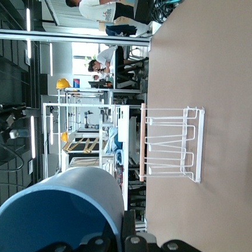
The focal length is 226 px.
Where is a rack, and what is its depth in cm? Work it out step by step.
Pixel: (173, 142)
Edges: (169, 177), (173, 108)
Size in the image = √((173 - 169)² + (177 - 108)²) = 69 px
True size ≈ 30.2 cm
Distance = focal length × true size / size in the image = 226 × 30.2 / 69 = 98.9 cm
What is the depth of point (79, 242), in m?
0.199
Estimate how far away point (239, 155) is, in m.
0.516
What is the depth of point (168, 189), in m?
1.052
